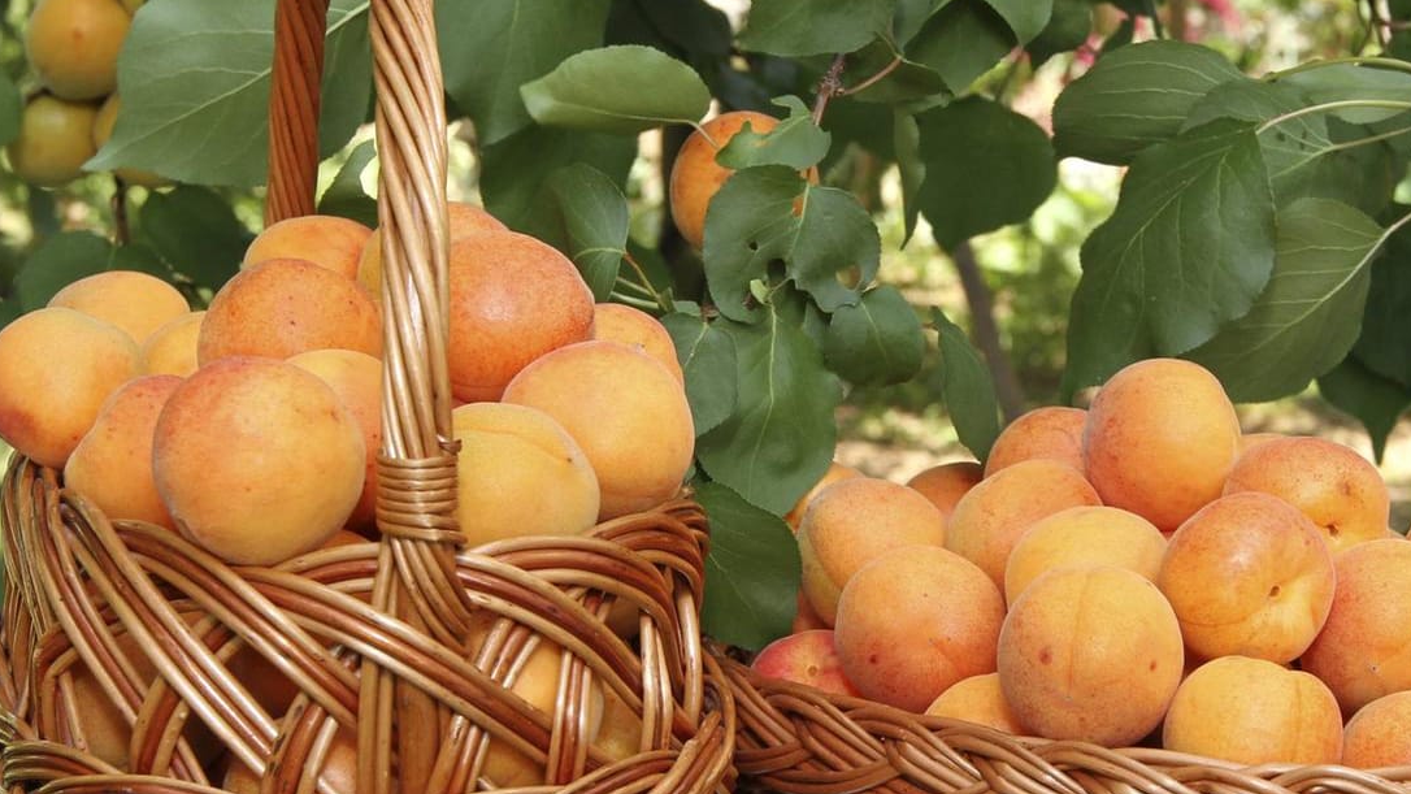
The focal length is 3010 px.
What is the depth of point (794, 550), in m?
0.868
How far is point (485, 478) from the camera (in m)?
0.743
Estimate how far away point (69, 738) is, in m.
0.737
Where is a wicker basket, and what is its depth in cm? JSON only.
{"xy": [374, 662], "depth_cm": 70.6}
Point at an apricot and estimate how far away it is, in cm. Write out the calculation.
Pixel: (256, 459)
Edges: (164, 402), (351, 515)
Span in pixels = sqrt((351 - 164)**2 + (515 - 402)**2) = 218 px
Real span ~ 5.1 cm
Distance = focal length * real span / span in pixels = 3010 * 5.1 / 218 = 70.4 cm
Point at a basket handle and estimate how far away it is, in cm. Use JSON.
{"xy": [402, 274], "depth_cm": 71.8}
